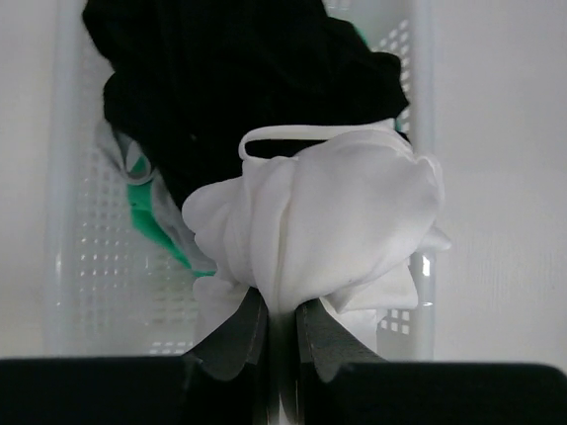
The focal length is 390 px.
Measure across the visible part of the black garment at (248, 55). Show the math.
Real span ≈ 17.8 cm
Edge pixels: (106, 114), (337, 19)
Span in the image = √((337 − 106)² + (114 − 19)²) = 250 px
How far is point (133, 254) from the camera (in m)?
0.339
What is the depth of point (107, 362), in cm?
3.4
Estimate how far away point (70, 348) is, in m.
0.249
